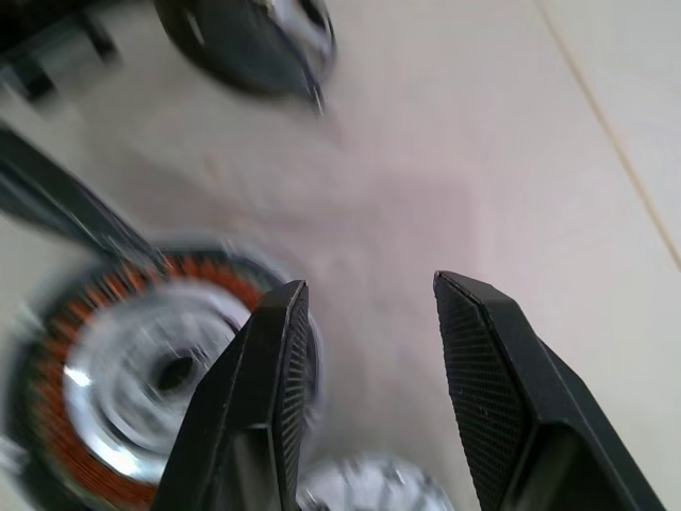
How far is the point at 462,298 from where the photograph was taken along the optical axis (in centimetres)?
8.2

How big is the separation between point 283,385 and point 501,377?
0.034 m

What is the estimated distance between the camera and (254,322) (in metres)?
0.076

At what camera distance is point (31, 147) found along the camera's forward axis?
0.343 feet

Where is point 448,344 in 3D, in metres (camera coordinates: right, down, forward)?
(0.025, 0.019, 0.091)

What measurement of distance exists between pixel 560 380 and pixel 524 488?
0.017 m

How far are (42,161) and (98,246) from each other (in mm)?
25

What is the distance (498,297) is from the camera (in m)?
0.078

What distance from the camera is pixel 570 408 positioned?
0.190ft

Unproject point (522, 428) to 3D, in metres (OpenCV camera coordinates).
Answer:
(0.027, 0.024, 0.058)

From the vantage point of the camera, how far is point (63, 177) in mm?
106

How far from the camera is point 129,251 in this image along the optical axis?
114mm

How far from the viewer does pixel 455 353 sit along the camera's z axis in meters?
0.085

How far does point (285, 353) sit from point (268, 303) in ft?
0.048

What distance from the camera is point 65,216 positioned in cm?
10.5

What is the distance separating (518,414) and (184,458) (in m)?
0.047

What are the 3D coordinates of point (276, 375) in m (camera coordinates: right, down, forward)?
(-0.009, 0.019, 0.065)
